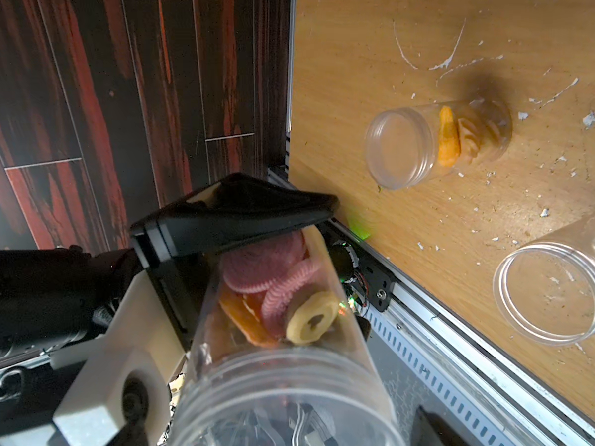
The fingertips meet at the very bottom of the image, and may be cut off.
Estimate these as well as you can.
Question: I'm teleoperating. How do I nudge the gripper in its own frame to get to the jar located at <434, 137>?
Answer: right: 12.9 cm / up: 3.7 cm / forward: 22.4 cm

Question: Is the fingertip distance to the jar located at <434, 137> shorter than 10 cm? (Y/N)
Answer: N

